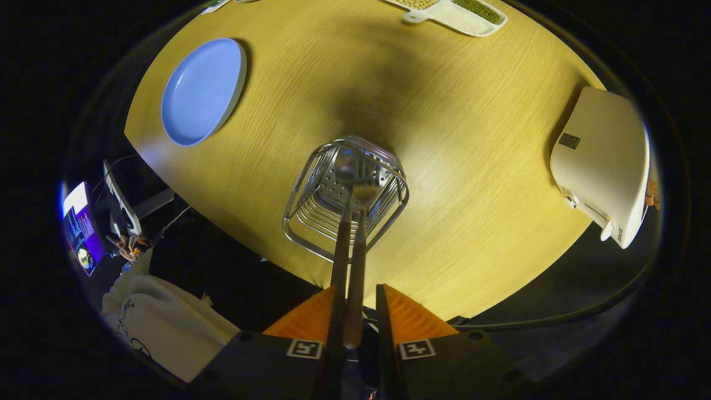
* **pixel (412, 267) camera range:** 0.274 meters
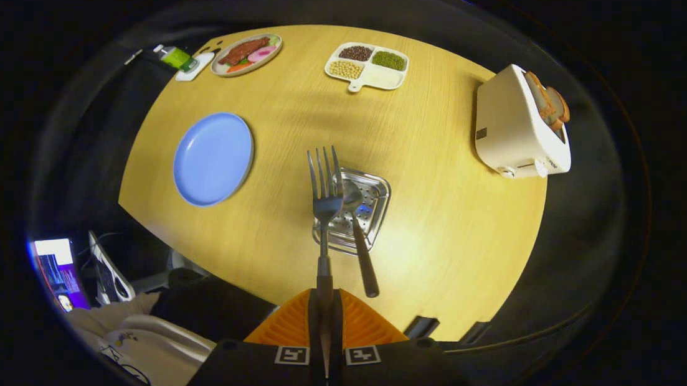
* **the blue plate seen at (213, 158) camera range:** 0.341 meters
